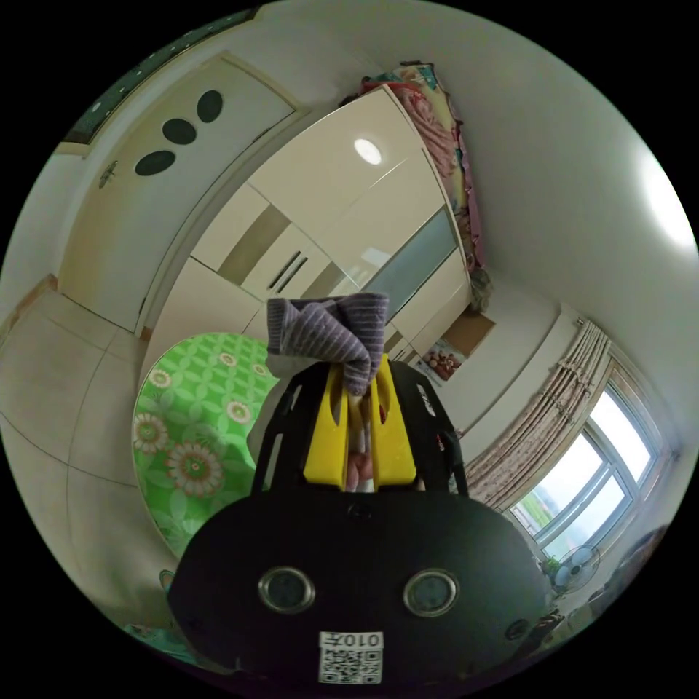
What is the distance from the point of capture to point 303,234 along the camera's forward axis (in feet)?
3.029

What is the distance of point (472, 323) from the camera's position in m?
2.510

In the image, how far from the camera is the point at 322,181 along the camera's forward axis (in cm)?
78.1

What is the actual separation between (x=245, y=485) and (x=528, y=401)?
2664 millimetres

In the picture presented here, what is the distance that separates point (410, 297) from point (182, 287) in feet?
5.315

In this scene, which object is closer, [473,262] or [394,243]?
[394,243]

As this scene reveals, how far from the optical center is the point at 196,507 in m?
0.241

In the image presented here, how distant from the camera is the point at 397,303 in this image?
1.641m

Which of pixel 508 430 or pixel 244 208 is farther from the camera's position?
pixel 508 430

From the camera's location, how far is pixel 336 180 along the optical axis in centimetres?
80.2

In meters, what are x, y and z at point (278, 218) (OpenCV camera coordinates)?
(-0.347, -0.650, 0.806)

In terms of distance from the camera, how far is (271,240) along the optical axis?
860 mm

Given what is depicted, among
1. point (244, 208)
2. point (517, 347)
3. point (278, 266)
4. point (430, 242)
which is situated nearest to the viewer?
point (244, 208)

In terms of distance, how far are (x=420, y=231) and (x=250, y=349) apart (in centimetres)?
136.4

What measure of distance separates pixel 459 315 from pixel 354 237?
1.920 metres

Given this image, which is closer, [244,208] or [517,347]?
[244,208]

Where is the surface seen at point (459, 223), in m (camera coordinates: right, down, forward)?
(1.009, -1.231, 1.513)

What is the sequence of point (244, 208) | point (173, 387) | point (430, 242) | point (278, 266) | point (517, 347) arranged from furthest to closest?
1. point (517, 347)
2. point (430, 242)
3. point (278, 266)
4. point (244, 208)
5. point (173, 387)

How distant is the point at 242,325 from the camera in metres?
1.049

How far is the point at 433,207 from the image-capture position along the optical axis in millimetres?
1182

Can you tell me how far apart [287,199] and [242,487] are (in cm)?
110.1

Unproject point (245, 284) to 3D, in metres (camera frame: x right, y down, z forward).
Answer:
(-0.542, -0.364, 0.922)

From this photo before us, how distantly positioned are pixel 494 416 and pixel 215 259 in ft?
9.348
